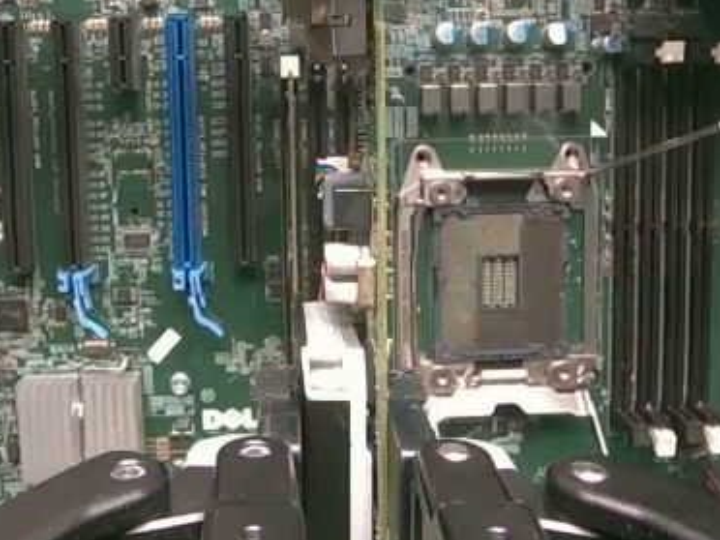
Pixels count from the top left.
Ignore everything else; how wide is the empty CPU socket? Reply in plain English.
Answer:
It's about 1.9 inches across.
How far back from the lens is the motherboard? Reply in plain English.
Answer:
About 11.1 inches.
Can you tell how far the empty CPU socket is from the camera? Reply in plain English.
Answer:
Approximately 11.2 inches.
